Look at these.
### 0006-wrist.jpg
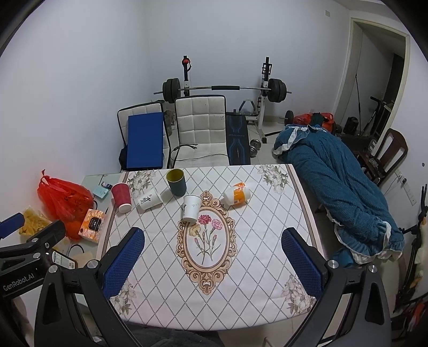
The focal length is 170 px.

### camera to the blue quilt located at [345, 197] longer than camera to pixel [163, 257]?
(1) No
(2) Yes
2

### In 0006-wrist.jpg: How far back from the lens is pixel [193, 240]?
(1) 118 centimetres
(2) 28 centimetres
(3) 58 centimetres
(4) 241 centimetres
3

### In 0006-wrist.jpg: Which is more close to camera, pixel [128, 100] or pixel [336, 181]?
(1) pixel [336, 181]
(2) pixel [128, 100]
1

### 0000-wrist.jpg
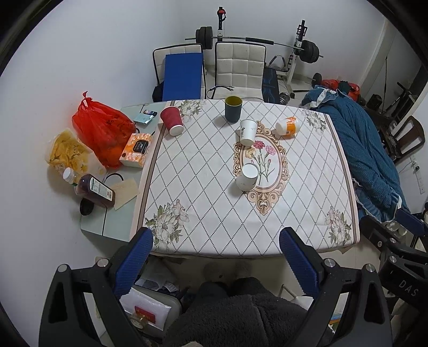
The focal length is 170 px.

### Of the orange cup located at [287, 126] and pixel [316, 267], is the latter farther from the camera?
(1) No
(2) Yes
1

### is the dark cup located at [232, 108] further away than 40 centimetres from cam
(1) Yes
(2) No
1

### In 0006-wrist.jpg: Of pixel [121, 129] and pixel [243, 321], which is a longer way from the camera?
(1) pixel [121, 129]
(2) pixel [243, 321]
1

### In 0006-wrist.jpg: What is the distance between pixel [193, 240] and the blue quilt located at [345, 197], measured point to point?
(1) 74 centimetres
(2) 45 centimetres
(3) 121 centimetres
3

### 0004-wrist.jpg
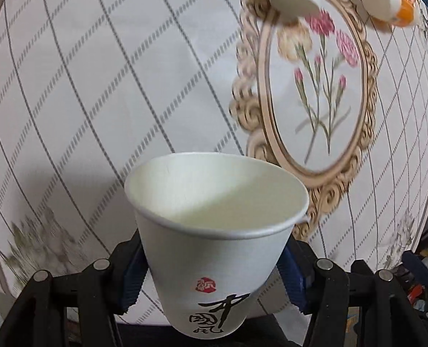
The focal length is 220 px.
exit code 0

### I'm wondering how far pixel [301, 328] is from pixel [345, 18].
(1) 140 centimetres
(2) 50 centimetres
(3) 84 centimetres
3

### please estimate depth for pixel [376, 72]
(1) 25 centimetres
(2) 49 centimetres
1

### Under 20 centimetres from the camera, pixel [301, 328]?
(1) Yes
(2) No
2

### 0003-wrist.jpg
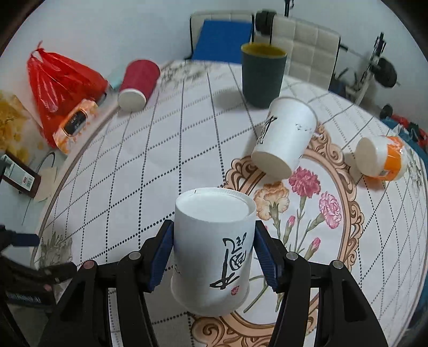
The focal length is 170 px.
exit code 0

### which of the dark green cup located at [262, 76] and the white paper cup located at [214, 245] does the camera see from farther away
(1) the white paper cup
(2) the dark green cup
2

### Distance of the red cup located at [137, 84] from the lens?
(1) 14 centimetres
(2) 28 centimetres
2

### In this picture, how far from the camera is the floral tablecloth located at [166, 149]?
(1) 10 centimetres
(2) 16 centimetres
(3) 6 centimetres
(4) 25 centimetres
4

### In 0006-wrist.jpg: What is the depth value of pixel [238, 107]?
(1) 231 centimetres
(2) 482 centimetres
1

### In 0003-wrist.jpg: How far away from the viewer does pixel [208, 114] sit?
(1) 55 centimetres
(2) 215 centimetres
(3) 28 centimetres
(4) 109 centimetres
3

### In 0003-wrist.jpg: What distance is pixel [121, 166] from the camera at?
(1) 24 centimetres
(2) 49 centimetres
1

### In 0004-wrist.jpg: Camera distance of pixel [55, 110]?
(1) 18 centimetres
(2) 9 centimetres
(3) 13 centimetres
1

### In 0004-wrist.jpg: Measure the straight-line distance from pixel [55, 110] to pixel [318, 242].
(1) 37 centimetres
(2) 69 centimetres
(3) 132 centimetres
1

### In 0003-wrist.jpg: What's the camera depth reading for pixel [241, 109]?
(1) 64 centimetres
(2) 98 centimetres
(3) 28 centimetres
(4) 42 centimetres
3

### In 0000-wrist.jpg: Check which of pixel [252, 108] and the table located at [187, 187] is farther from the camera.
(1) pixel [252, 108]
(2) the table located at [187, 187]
1

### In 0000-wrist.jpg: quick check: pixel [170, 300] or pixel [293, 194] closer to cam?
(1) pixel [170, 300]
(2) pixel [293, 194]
2

